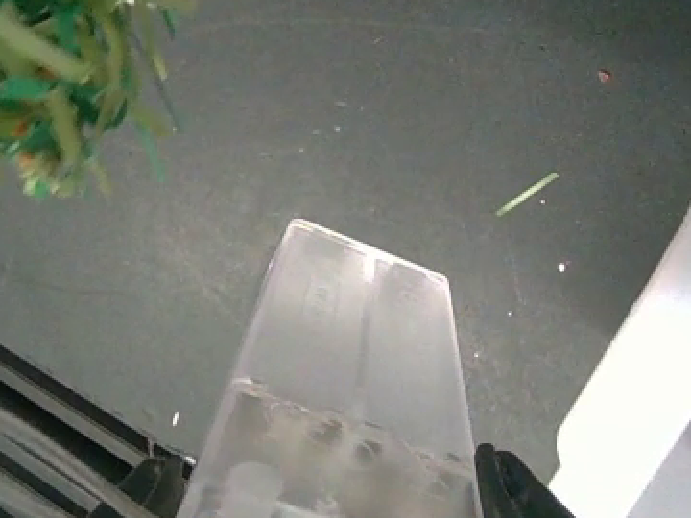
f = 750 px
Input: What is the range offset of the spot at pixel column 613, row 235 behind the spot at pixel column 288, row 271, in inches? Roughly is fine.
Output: 4
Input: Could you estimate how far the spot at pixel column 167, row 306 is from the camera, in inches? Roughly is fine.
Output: 11
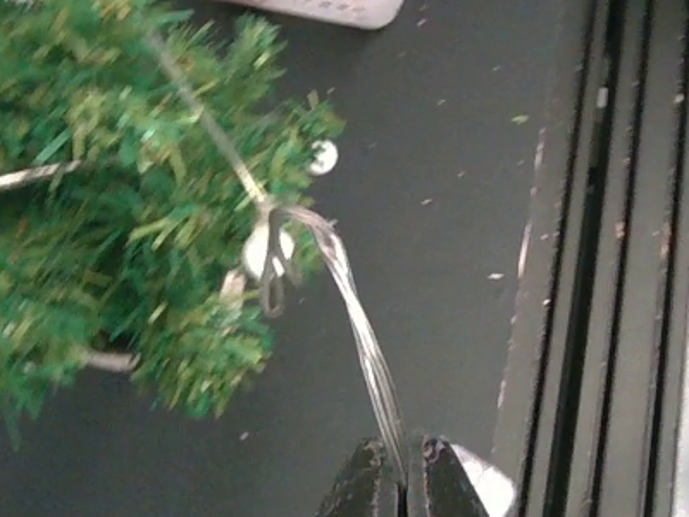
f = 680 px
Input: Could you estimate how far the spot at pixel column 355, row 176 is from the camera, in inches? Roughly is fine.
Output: 17
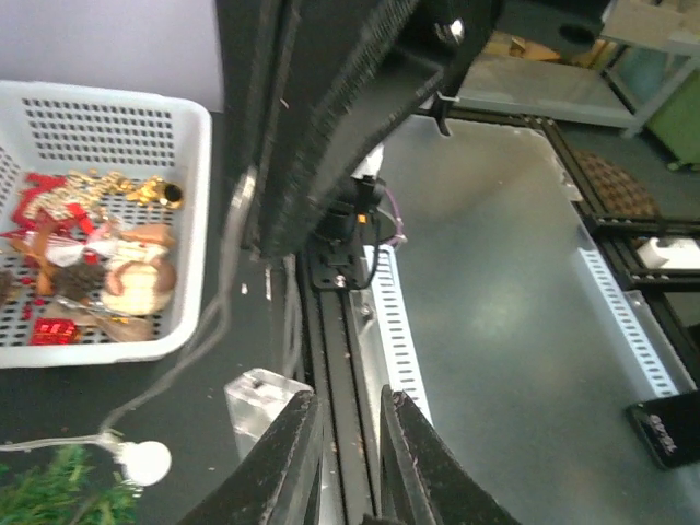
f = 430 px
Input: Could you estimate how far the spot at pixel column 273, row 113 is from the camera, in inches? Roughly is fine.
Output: 3
